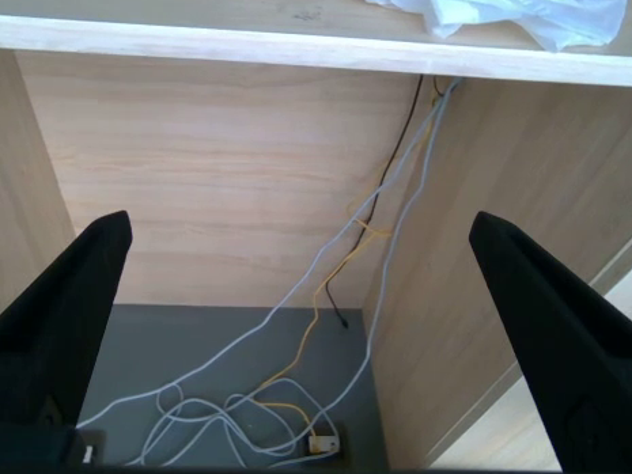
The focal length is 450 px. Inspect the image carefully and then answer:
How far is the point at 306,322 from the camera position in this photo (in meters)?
1.30

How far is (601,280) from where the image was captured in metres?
0.52

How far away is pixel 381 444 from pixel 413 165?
2.235ft

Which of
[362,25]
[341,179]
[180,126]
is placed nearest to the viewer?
[362,25]

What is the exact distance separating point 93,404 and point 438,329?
2.796ft

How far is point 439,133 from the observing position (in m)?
0.88

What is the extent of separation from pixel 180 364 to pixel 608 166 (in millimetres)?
1031

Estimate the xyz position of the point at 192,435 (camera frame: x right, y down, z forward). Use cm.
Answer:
(-30.0, 48.5, 107.2)

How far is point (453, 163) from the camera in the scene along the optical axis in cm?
83.9

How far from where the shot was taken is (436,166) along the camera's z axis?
89.6cm

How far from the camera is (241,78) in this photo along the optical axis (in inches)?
32.42

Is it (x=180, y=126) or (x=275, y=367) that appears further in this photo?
(x=275, y=367)

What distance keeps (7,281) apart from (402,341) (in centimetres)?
80.9

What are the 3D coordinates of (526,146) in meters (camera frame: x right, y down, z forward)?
(0.287, -0.124, 0.648)

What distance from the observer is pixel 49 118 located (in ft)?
2.74

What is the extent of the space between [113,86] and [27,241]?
0.33 m

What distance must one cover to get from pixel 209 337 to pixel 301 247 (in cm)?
36.9

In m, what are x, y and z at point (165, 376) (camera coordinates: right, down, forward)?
(-0.393, 0.368, 1.148)

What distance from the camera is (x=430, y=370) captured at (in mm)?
905

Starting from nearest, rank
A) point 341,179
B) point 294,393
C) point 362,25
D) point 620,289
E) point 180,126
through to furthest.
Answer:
point 362,25 → point 620,289 → point 180,126 → point 341,179 → point 294,393

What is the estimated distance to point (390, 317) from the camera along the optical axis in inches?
43.86

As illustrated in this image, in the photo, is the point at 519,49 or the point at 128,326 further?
the point at 128,326
